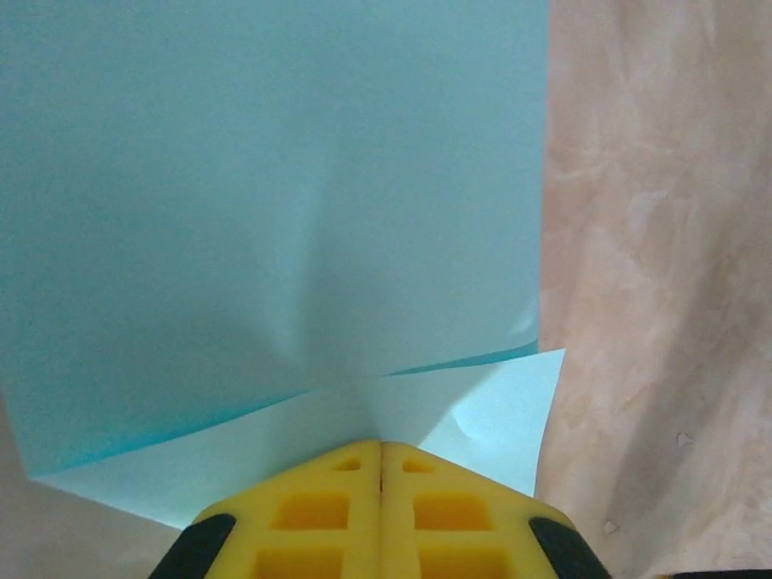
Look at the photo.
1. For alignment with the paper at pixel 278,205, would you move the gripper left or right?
Left.
